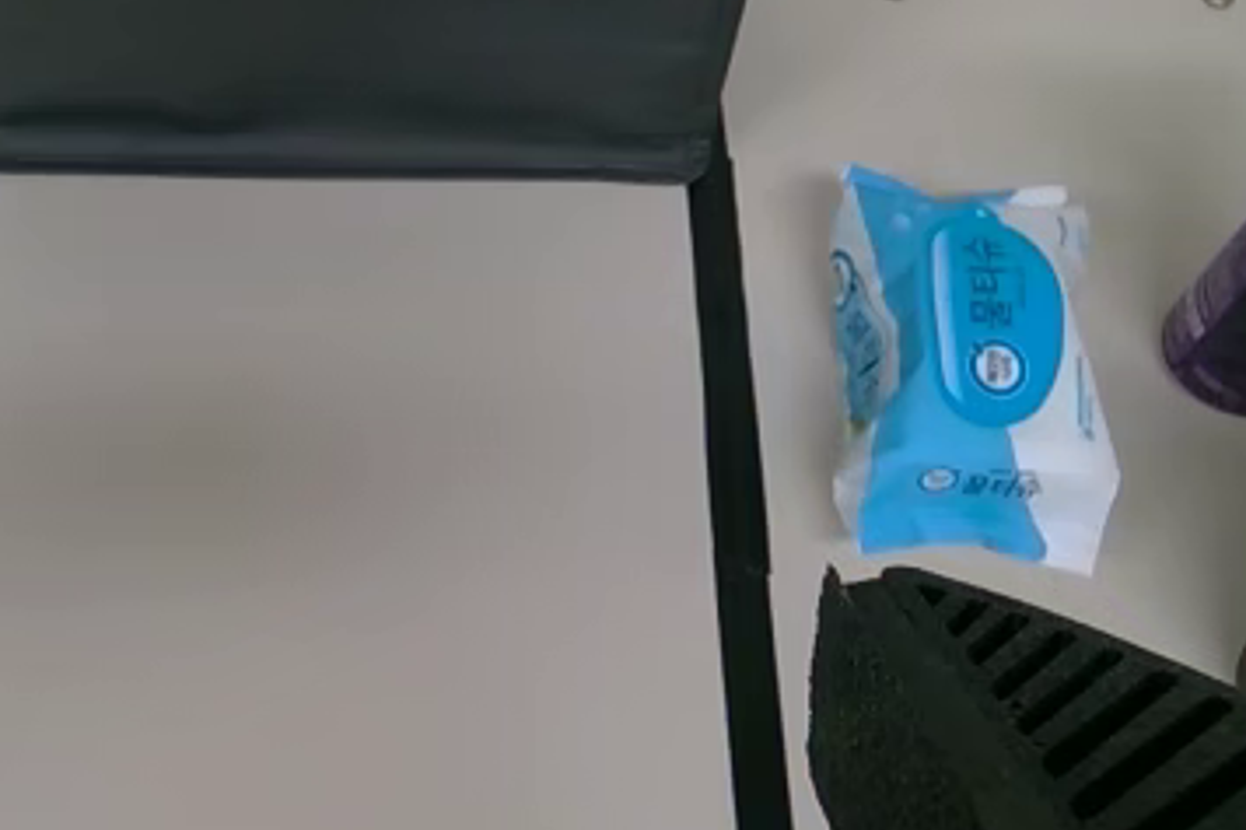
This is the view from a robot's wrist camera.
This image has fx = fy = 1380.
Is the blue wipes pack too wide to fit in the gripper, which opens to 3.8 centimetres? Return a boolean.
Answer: true
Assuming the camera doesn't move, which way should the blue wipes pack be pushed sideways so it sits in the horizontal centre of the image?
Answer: left
